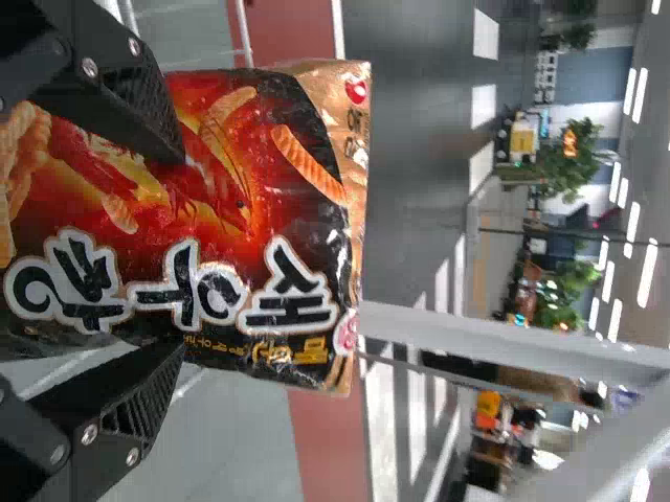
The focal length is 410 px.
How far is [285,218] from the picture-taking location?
0.174 meters

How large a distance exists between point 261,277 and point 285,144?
0.058 metres

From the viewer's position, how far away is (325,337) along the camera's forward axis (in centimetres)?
17.7

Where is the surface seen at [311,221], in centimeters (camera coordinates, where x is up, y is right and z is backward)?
(1.2, -1.2, -17.8)

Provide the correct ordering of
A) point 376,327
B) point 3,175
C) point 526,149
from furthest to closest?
point 526,149 > point 376,327 > point 3,175

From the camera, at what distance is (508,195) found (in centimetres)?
656.2

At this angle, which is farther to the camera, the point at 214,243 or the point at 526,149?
the point at 526,149

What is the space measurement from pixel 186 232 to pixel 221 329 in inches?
1.63

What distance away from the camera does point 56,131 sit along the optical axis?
154 mm

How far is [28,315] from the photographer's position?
0.517ft

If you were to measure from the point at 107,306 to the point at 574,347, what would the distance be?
20.2 cm

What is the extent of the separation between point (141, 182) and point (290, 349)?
9.0 cm

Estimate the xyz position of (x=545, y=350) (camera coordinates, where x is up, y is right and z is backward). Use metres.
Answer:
(-0.049, 0.097, -0.194)

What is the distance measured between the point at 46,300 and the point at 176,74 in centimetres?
11.0

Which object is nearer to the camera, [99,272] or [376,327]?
[99,272]

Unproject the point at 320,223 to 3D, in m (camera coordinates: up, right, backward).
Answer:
(0.011, -0.008, -0.179)

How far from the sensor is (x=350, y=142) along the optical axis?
7.87 inches

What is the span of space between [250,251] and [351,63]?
4.46 inches

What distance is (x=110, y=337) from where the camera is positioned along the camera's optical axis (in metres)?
0.163

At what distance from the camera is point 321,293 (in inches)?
6.97

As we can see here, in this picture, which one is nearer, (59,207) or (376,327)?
(59,207)

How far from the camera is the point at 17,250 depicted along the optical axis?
0.153 metres

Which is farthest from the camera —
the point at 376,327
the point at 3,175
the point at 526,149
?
the point at 526,149
